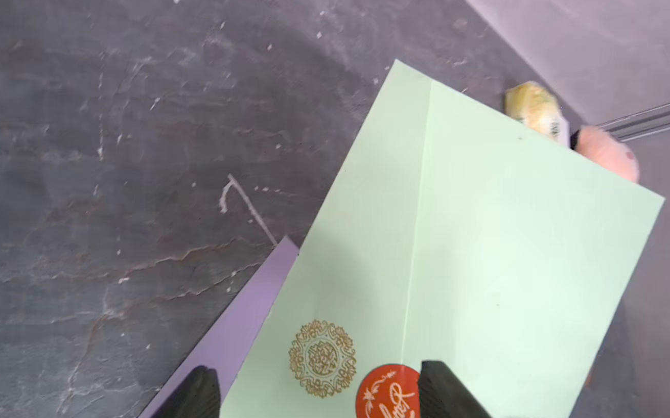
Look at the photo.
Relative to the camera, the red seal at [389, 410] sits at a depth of 12.4 centimeters.
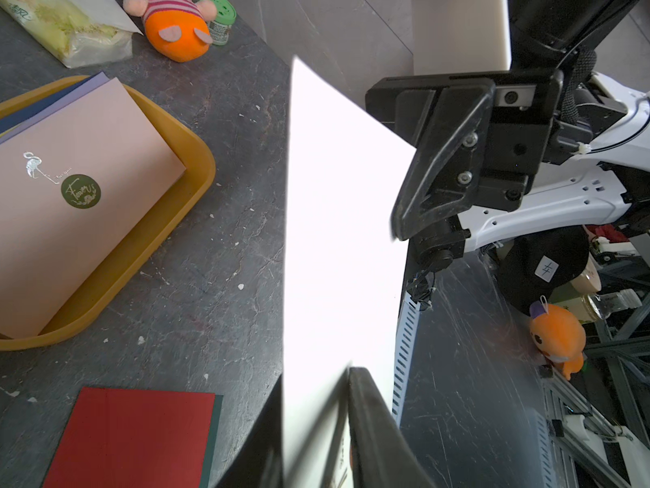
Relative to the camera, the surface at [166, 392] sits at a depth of 26.2 centimeters.
